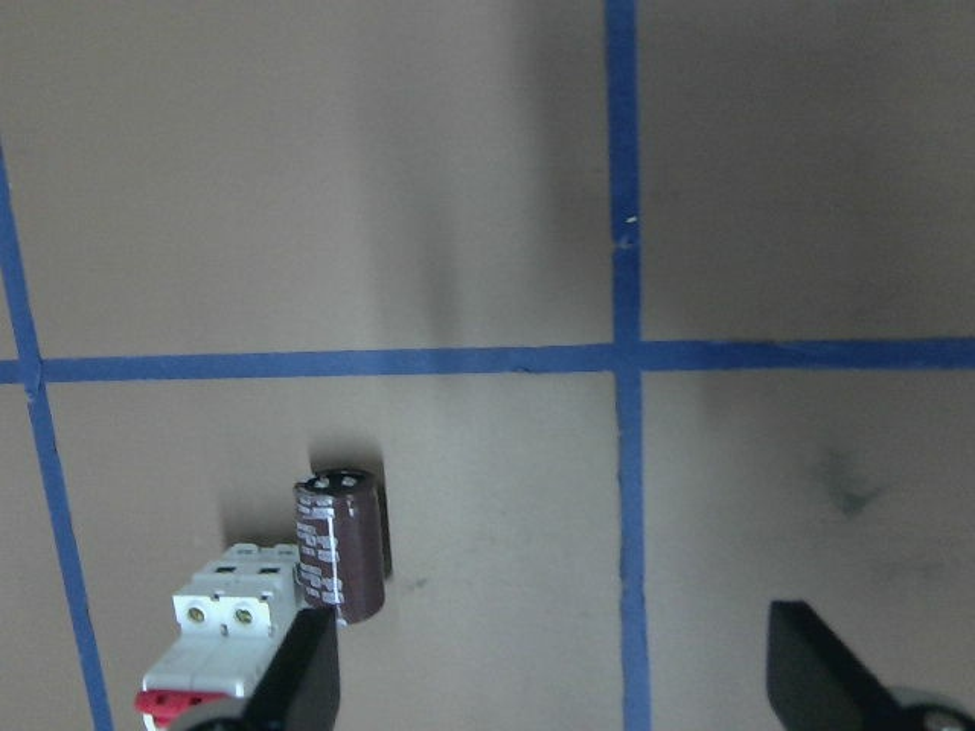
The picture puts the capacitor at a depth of 10.5 in.
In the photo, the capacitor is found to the left of the gripper.
